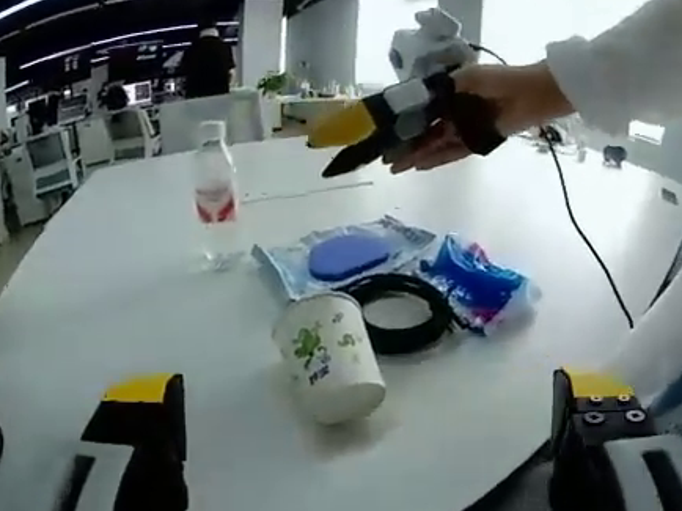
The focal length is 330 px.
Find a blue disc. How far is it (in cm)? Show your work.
Pixel: (346, 257)
Opposite edges: (308, 266), (388, 246)
Size in the image = sqrt((388 - 308)^2 + (266 - 246)^2) = 82 px
Physical size: about 10.7 cm
Distance = focal length * physical size / size in the image = 330 * 10.7 / 82 = 43.1 cm
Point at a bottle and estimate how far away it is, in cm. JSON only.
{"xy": [217, 195], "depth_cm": 34.6}
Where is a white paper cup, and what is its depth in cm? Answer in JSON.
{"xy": [321, 337], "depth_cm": 21.5}
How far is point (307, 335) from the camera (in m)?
0.219
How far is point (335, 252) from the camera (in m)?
0.409
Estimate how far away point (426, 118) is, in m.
0.274
